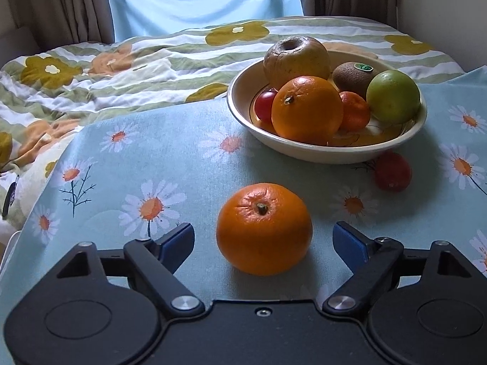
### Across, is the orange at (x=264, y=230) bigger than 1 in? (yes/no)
yes

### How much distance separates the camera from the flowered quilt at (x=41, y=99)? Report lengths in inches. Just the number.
29.3

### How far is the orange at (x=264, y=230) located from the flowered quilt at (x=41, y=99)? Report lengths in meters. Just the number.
1.104

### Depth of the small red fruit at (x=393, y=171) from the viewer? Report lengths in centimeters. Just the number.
18.6

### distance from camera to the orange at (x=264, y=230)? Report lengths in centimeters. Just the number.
13.8

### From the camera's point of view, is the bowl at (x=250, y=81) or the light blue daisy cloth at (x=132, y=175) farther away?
bowl

